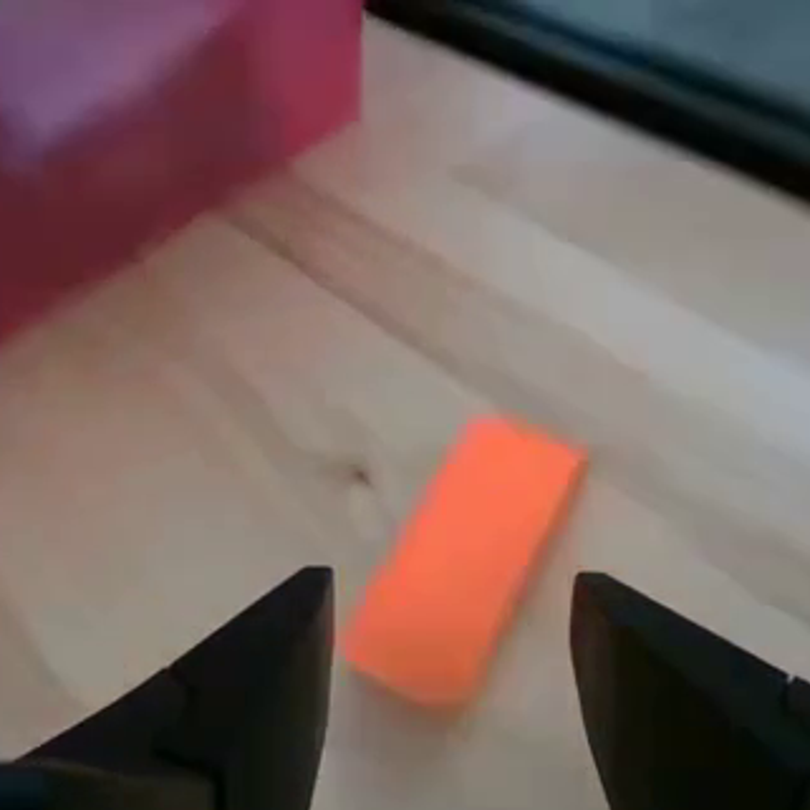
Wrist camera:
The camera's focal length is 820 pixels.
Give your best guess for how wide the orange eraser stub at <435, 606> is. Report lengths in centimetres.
2.2 centimetres.
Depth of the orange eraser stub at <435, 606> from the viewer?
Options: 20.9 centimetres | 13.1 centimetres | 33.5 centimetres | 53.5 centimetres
13.1 centimetres
